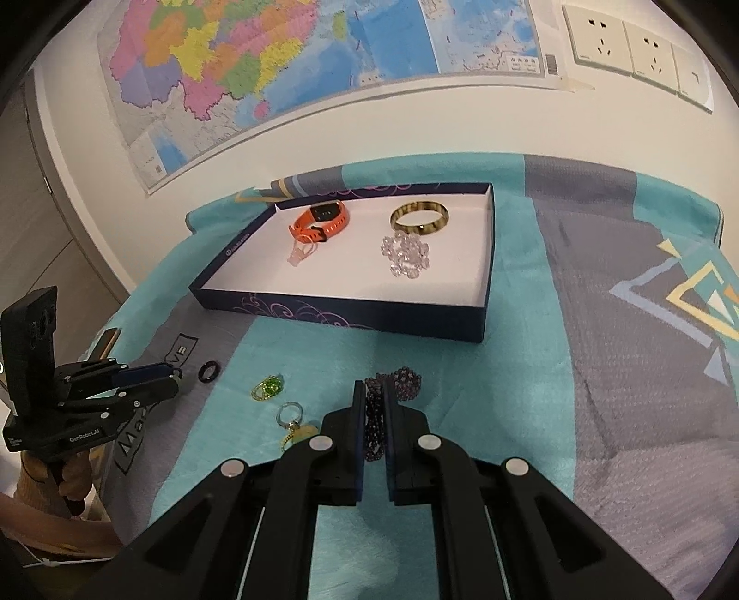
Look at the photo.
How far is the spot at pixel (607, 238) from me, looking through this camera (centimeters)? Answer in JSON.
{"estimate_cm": 19.8}

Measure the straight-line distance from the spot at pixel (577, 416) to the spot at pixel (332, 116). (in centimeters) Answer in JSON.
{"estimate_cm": 43.8}

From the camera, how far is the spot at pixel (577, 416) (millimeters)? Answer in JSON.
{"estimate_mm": 118}

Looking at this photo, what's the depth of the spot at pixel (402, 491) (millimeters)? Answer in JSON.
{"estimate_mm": 66}

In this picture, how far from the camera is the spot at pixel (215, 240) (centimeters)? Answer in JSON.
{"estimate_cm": 43.6}

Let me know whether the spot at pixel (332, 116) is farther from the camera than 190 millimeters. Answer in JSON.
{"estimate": true}

